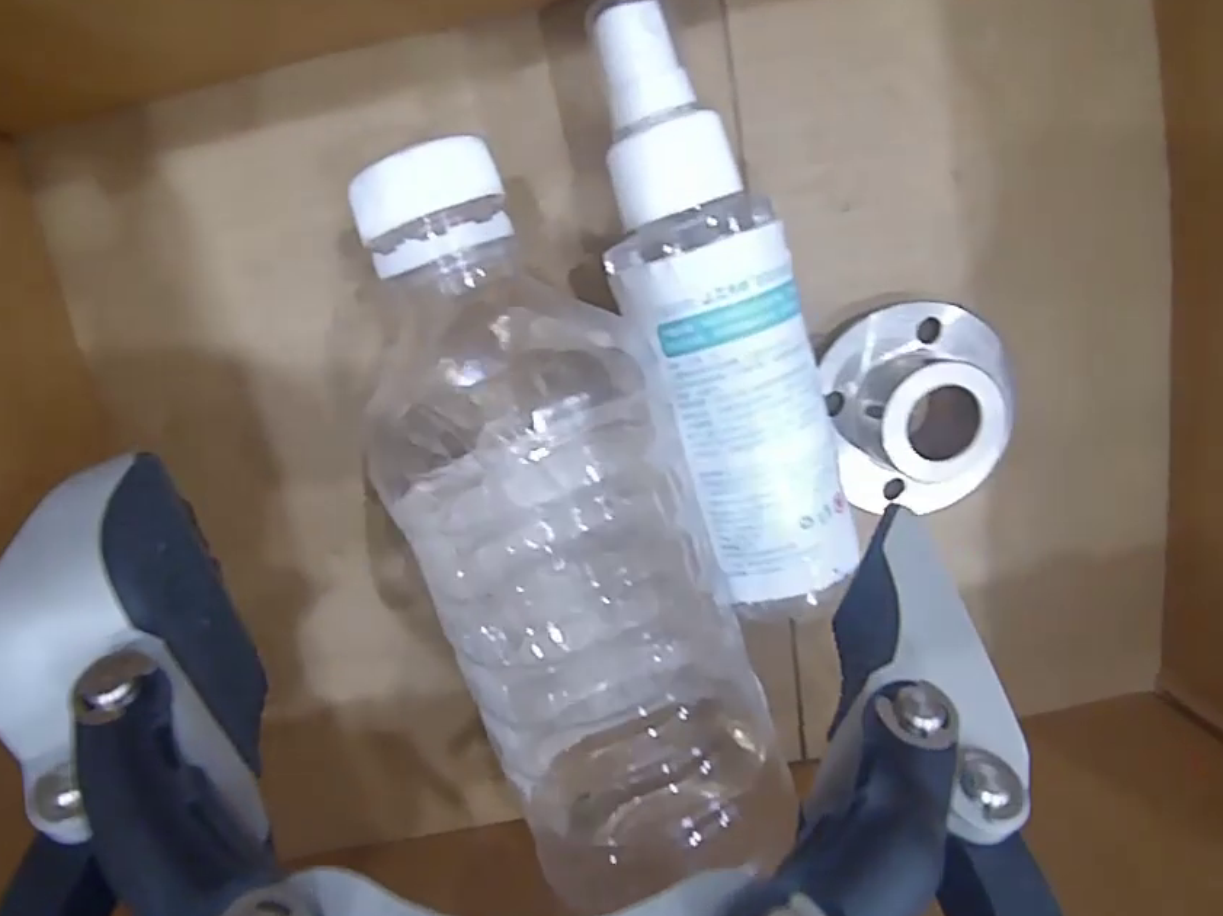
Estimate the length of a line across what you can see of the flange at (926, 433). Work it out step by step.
Actual size ≈ 5.4 cm
Endpoints: (899, 303), (942, 509)
Size in the image = √((942 - 899)² + (509 - 303)²) = 210 px
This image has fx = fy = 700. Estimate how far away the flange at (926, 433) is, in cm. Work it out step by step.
Distance from the camera = focal length · actual size / size in the image = 700 · 5.4 / 210 = 18.0 cm
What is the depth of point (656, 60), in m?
0.14
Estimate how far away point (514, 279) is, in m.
0.14
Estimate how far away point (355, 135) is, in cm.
16.6
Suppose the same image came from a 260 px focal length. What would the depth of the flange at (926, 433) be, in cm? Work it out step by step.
Distance from the camera = focal length · actual size / size in the image = 260 · 5.4 / 210 = 6.7 cm
